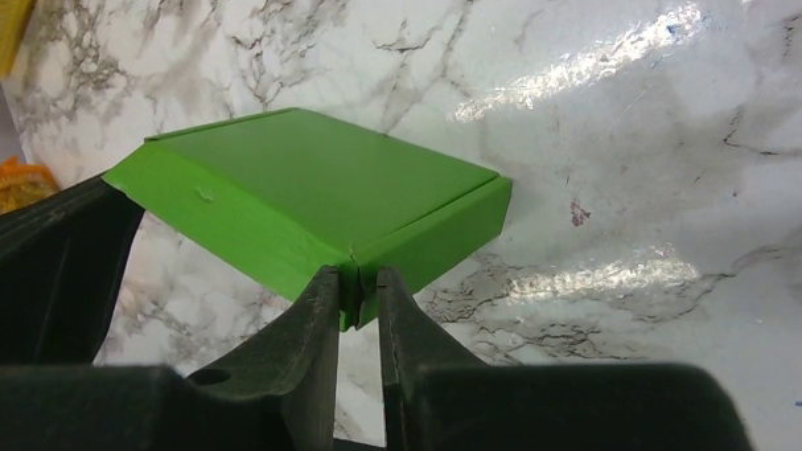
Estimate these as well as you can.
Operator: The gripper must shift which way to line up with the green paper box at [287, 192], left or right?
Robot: With the gripper as reference, the green paper box at [287, 192] sits to the left.
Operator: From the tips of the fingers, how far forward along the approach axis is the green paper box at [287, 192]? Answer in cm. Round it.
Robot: The fingertips would come level with the green paper box at [287, 192] after a forward move of 4 cm.
